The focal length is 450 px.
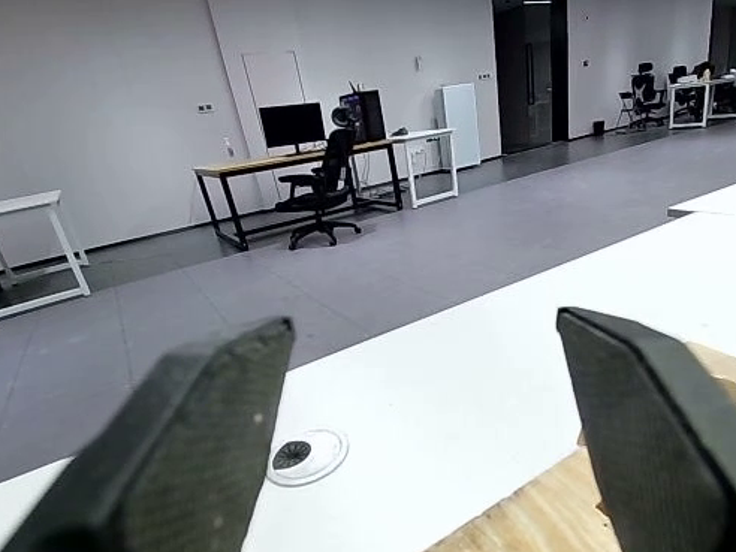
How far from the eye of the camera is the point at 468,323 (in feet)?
1.719

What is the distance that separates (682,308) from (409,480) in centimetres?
37.4

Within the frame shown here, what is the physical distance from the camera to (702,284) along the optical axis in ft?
1.741

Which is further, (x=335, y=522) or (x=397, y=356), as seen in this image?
(x=397, y=356)

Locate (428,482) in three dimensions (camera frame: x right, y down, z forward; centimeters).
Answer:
(4.3, 14.7, 30.9)

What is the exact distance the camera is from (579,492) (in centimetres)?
22.7

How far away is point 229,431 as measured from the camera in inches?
2.77

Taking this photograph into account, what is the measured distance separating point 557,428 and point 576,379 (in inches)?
11.60

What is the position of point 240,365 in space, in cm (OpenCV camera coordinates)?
(-2.1, 1.5, 7.5)

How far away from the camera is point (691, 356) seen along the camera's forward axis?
0.207 ft

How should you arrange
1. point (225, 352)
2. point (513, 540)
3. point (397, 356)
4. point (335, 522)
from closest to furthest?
point (225, 352) → point (513, 540) → point (335, 522) → point (397, 356)

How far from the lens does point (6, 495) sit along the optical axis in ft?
1.223

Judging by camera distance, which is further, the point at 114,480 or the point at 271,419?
the point at 271,419

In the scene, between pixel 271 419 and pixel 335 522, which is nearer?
pixel 271 419

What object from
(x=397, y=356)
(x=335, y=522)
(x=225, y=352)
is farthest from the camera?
(x=397, y=356)

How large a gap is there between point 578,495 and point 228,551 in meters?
0.217

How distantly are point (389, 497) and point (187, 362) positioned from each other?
27.5cm

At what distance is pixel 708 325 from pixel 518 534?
1.200ft

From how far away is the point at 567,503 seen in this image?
22.2 cm

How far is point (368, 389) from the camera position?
42.7cm

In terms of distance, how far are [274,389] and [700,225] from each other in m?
0.862

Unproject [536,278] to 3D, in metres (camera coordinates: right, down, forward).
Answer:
(0.235, 0.004, 0.622)

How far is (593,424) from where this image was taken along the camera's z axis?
8.0cm
